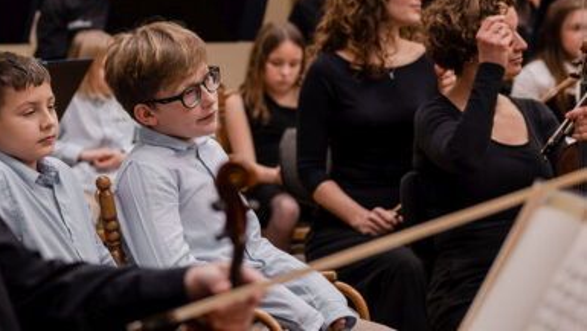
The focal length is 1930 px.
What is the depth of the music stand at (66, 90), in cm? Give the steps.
Edge pixels: (60, 59), (60, 120)
Actual span ≈ 15.7 cm
Apparent span = 120 - 59 = 61 px
Distance = focal length * actual span / apparent span = 1930 * 15.7 / 61 = 496.7 cm
